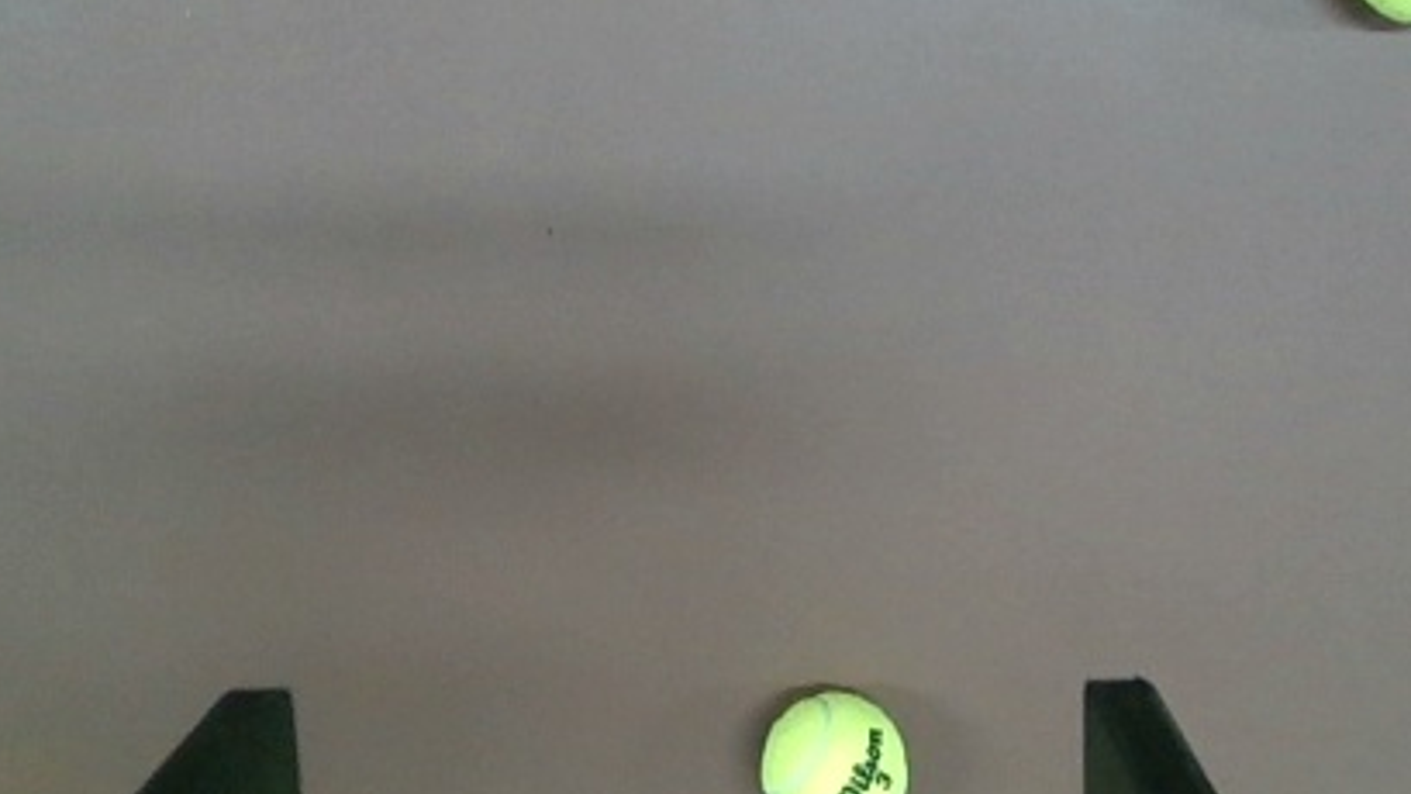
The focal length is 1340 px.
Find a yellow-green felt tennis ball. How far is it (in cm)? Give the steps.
Location: (836, 771)
Opposite edges: (760, 771), (905, 771)
Size in pixels = 905 − 760 = 145 px
Actual size ≈ 6.6 cm
Distance from the camera = focal length × actual size / size in pixels = 1340 × 6.6 / 145 = 61.0 cm
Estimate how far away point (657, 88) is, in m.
0.604
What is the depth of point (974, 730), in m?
0.647
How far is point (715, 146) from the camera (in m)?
0.607
